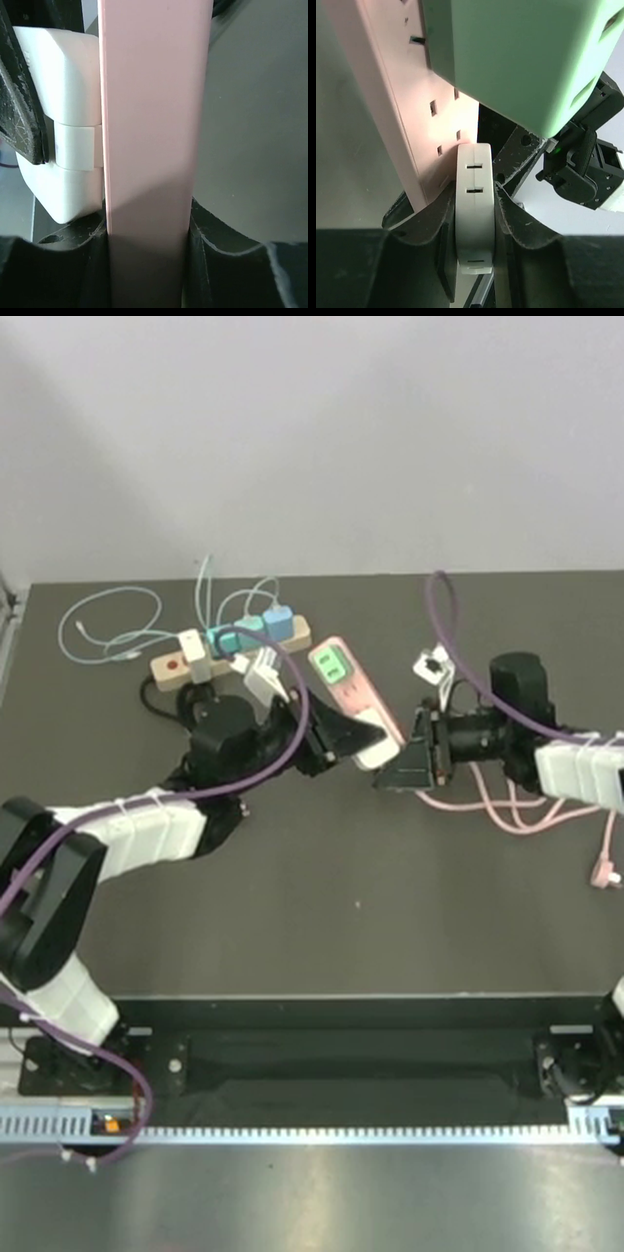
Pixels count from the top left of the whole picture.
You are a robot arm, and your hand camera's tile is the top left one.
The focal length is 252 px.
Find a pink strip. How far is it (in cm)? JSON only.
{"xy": [149, 129], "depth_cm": 6.9}
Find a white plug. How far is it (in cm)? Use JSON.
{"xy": [67, 129], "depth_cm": 7.4}
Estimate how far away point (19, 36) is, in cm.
8.2
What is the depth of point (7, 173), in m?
0.72
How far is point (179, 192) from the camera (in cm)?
7.7
